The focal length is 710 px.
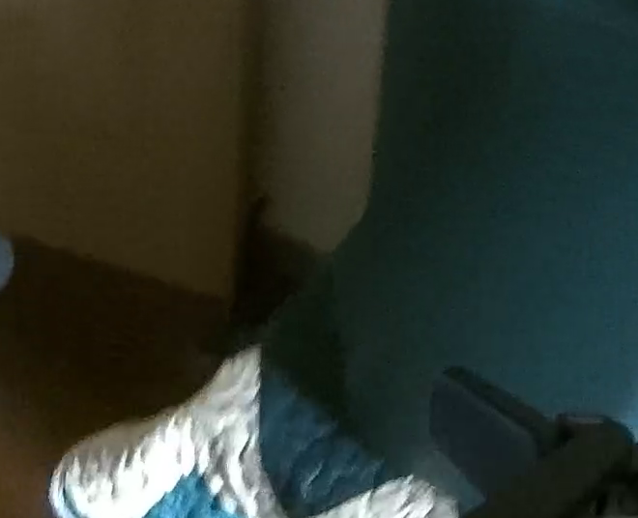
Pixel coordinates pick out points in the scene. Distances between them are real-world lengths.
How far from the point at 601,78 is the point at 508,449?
0.16 metres

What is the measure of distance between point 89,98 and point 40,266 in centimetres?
31.1

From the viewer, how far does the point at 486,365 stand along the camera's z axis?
1.050 feet

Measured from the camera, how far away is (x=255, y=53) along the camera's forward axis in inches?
35.27

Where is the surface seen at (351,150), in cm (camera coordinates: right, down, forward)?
(4.3, -13.9, 92.0)

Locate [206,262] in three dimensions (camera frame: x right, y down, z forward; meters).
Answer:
(-0.162, 0.005, 1.030)

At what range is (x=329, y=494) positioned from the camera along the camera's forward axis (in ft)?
1.32

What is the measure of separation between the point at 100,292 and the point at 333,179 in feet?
1.28

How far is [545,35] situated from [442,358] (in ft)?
0.55

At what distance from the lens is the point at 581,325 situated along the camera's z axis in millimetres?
276

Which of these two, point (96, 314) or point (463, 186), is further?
point (96, 314)

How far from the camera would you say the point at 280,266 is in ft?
3.52

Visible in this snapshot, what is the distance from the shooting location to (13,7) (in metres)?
0.85

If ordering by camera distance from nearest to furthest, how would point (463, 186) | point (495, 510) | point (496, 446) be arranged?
1. point (495, 510)
2. point (496, 446)
3. point (463, 186)

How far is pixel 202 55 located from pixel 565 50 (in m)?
0.67

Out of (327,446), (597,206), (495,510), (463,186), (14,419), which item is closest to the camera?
(495,510)

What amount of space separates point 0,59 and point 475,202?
0.84 meters

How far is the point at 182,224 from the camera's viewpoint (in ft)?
3.28

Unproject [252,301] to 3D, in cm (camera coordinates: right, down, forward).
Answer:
(-9.5, 6.1, 104.0)

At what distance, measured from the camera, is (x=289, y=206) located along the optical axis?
1.03 metres

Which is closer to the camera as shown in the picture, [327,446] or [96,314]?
[327,446]

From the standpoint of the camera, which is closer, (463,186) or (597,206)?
(597,206)

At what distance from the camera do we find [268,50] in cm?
89.6
